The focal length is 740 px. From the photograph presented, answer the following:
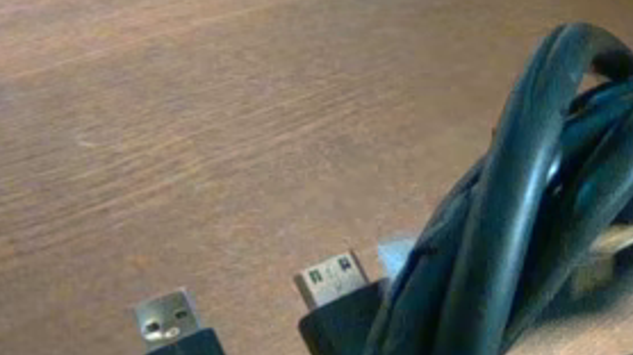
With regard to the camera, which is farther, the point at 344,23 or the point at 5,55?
the point at 344,23

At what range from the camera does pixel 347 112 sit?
48.4 cm

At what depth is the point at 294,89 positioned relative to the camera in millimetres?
483

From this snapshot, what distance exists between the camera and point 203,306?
398mm

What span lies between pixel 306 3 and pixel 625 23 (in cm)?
28.5

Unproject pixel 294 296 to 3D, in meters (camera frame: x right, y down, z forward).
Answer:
(-0.010, 0.065, 0.411)

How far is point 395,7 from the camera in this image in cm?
54.4

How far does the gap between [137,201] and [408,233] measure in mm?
156

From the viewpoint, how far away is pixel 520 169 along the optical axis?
79 millimetres

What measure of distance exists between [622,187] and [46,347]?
34.0cm

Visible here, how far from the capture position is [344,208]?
0.45 m

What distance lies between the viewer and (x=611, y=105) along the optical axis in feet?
0.29

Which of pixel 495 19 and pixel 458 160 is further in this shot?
pixel 495 19

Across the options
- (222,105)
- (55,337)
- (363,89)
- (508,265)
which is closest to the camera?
(508,265)

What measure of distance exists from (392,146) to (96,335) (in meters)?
0.21

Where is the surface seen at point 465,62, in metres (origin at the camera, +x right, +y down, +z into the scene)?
(0.110, -0.085, 0.534)

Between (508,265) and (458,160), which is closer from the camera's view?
(508,265)

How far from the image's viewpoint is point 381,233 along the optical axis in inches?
17.47

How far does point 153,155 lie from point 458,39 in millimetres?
244

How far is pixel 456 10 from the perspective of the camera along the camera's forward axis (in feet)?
1.84

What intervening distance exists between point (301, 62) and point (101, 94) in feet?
0.42

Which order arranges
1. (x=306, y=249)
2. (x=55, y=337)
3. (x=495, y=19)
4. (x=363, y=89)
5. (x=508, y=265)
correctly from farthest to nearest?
(x=495, y=19)
(x=363, y=89)
(x=306, y=249)
(x=55, y=337)
(x=508, y=265)

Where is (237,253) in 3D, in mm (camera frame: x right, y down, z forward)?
(-41, 42, 417)
